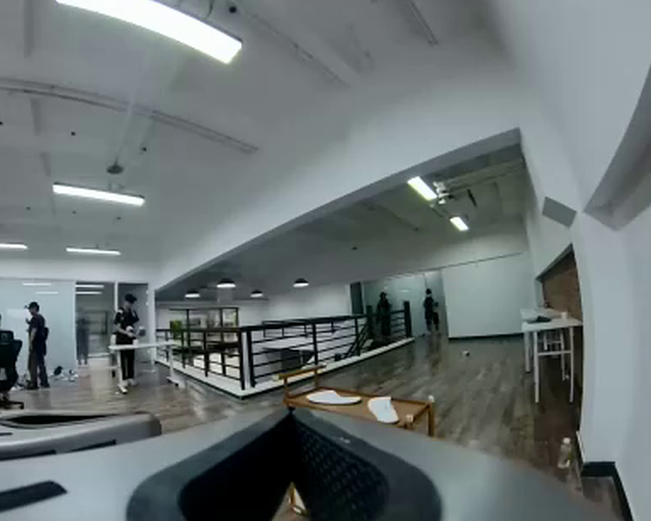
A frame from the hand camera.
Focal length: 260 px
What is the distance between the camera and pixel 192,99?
2.29 metres
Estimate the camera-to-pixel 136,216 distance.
4.83 metres
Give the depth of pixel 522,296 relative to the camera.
5.06 metres
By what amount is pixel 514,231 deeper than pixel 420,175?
3.21 metres
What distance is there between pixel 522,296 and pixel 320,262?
4.61 metres
